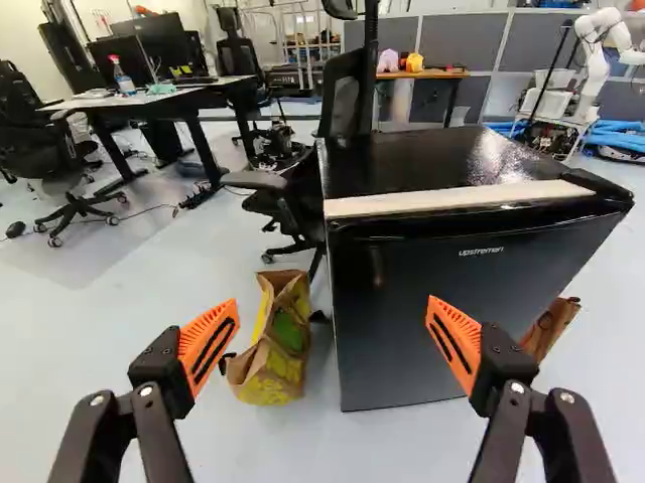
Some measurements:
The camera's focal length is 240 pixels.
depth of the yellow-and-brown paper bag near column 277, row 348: 821 mm
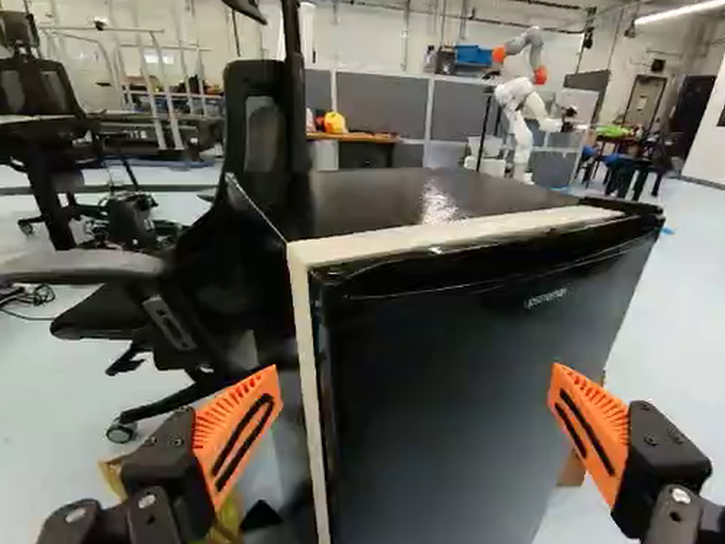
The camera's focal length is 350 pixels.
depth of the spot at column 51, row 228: 2109 mm
